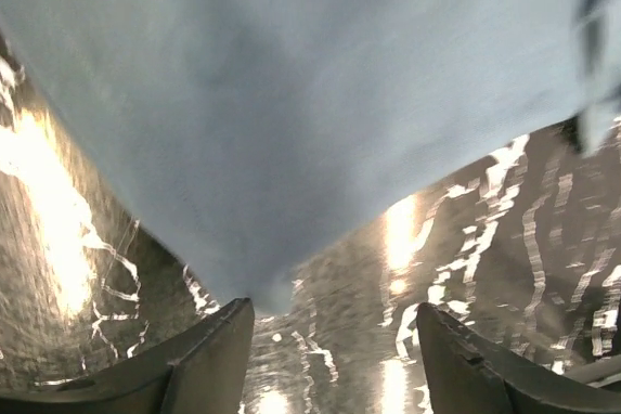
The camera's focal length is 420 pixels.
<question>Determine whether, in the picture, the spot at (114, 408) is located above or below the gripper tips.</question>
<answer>below</answer>
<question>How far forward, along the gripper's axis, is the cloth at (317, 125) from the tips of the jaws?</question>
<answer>7.9 cm</answer>
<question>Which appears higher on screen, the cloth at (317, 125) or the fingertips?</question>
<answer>the cloth at (317, 125)</answer>
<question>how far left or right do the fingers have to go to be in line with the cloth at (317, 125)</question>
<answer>left by 0.9 cm</answer>
